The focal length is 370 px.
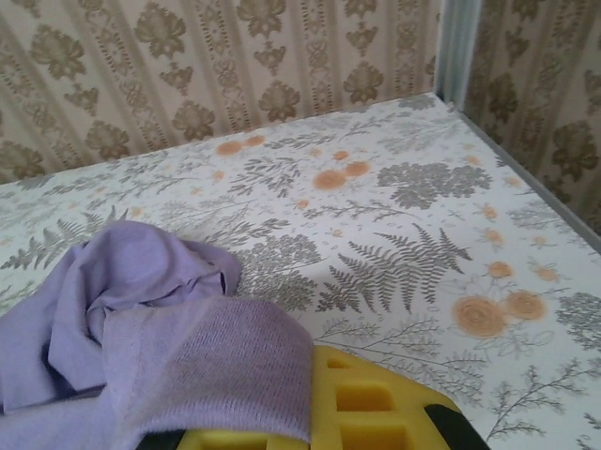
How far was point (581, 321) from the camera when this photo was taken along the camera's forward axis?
0.292m

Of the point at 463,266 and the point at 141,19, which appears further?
the point at 141,19

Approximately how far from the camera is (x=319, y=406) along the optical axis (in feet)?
0.208

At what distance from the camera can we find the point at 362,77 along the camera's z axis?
0.594m

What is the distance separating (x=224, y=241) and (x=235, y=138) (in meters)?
0.225

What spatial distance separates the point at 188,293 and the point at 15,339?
0.428 ft

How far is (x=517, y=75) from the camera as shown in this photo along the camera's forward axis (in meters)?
0.472

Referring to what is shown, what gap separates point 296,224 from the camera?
419mm

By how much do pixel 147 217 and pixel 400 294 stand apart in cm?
32.4

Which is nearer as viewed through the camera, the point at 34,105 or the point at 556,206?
the point at 556,206

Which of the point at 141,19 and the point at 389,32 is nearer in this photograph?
the point at 141,19

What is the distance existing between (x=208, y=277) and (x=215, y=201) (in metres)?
0.161

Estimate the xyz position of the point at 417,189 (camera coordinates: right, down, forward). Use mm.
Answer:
(134, -41, 431)

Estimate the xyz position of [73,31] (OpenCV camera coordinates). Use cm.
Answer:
(-30.2, -25.5, 47.7)

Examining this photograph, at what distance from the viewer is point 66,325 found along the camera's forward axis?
0.891ft

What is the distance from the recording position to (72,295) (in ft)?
0.922

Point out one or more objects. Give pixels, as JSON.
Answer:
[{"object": "t-shirt", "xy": [142, 309]}]

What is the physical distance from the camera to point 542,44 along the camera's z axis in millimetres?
422
